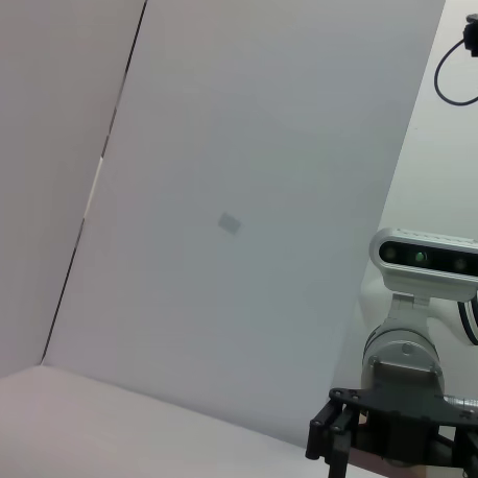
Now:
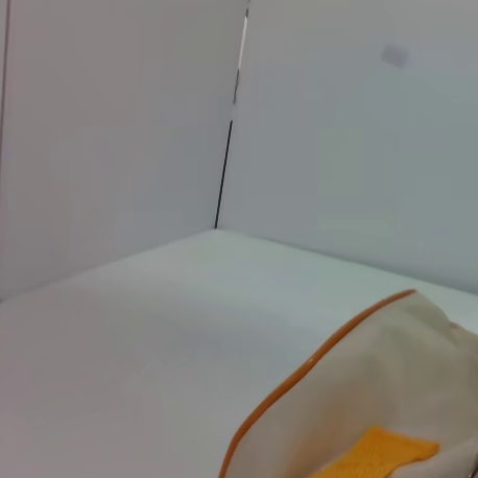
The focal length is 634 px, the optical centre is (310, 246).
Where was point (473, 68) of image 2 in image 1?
[294, 242]
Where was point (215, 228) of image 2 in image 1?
[40, 364]
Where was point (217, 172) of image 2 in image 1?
[49, 310]
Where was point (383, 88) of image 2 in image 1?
[217, 249]
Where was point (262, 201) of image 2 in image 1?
[92, 341]
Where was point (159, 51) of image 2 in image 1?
[4, 204]
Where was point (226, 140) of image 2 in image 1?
[63, 280]
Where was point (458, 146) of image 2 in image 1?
[279, 307]
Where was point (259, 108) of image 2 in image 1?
[100, 253]
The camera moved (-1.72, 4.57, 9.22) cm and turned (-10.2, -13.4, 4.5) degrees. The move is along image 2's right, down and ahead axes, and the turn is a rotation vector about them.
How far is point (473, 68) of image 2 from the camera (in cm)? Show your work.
Match in image 1: (294, 242)
Lens distortion: small
Without the rotation = (294, 242) rotated by (10.2, 13.4, -4.5) degrees = (441, 121)
Disparity in y = 121 - 68 = 53 px
Pixels from centre = 121 - 246 = -125 px
Depth = (focal length * move down - pixels from centre * move ahead) / disparity = (634 * 4.57 - (-125) * 9.22) / 53 = (2897.38 - (-1152.5)) / 53 = 4049.88 / 53 = 76.4 cm
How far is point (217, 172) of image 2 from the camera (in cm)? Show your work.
Match in image 1: (49, 310)
Lens distortion: small
Without the rotation = (49, 310) rotated by (10.2, 13.4, -4.5) degrees = (212, 209)
Disparity in y = 209 - 172 = 37 px
Pixels from centre = 209 - 246 = -37 px
Depth = (focal length * move down - pixels from centre * move ahead) / disparity = (634 * 4.57 - (-37) * 9.22) / 37 = (2897.38 - (-341.14)) / 37 = 3238.52 / 37 = 87.5 cm
